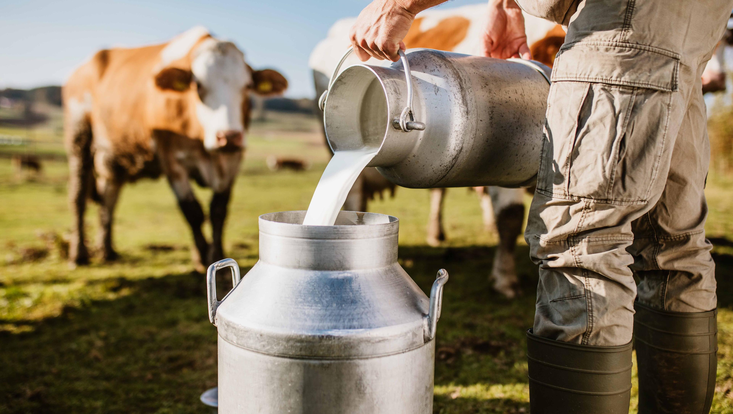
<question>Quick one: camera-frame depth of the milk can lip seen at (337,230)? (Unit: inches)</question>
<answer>44.9 in</answer>
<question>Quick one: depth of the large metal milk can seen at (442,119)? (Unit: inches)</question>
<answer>50.1 in</answer>
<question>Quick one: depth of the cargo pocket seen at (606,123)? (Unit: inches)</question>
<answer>42.5 in</answer>
